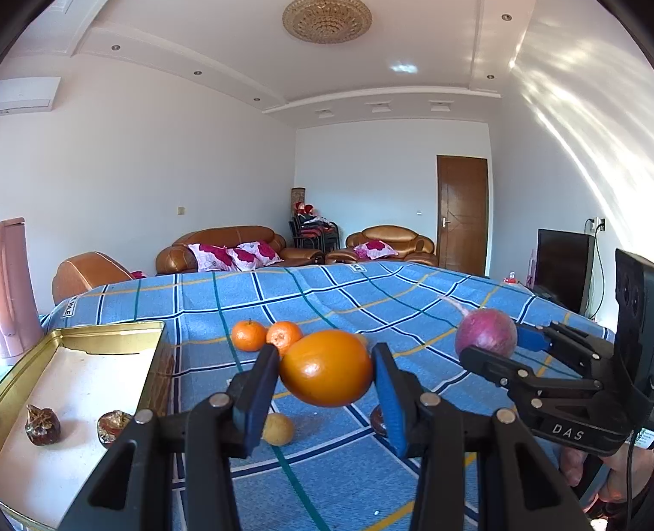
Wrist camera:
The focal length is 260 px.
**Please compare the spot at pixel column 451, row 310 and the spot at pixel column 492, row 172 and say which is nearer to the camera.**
The spot at pixel column 451, row 310 is closer.

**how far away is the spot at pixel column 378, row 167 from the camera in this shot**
It's roughly 4.23 m from the lens.

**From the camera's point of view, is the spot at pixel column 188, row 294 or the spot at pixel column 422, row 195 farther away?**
the spot at pixel column 422, row 195

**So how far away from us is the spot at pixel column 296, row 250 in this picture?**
I'd say 3.76 m.

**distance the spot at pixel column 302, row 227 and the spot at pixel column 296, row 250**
Just about 0.64 m.

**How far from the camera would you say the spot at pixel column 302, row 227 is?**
I'd estimate 4.25 m.

